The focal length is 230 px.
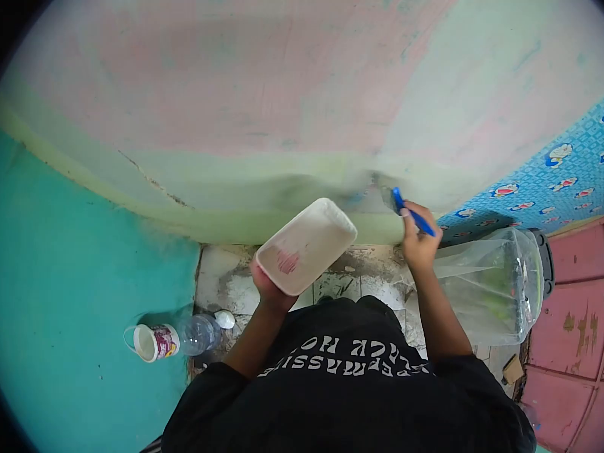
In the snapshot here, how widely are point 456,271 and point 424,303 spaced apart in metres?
0.52

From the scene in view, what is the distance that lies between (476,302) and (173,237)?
1.46m

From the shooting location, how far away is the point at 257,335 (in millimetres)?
429

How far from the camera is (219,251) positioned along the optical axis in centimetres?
160.4

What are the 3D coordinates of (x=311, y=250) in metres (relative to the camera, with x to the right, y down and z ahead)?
(0.019, 0.050, 0.485)

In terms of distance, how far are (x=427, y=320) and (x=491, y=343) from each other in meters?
0.56

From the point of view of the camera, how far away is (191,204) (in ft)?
2.58

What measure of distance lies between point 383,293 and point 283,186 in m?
1.10

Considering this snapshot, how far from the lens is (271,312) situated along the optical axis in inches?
17.05

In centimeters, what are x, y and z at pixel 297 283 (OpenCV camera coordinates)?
(-1.1, 11.5, 45.9)

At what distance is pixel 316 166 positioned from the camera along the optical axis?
0.54m

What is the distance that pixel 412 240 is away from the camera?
0.40m

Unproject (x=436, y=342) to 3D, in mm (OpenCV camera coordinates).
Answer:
(243, 214, 334)

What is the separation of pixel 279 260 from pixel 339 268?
41.88 inches

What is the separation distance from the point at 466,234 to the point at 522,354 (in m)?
1.52

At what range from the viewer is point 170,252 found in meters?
1.08

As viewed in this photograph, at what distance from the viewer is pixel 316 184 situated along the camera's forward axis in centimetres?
63.6

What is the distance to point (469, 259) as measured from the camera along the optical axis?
2.208 ft
